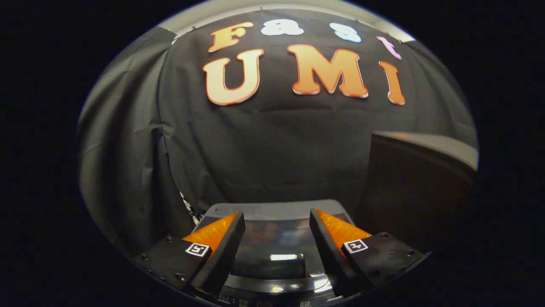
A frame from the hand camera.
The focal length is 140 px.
- nearer to lens (pixel (311, 95) / pixel (184, 145)): pixel (311, 95)
- nearer to lens (pixel (261, 107) / pixel (211, 148)): pixel (261, 107)
- pixel (343, 186) / pixel (311, 95) distance: 22.2 in
- camera range to pixel (319, 189): 27.3 in
- pixel (343, 186) distance to camera: 26.7 in
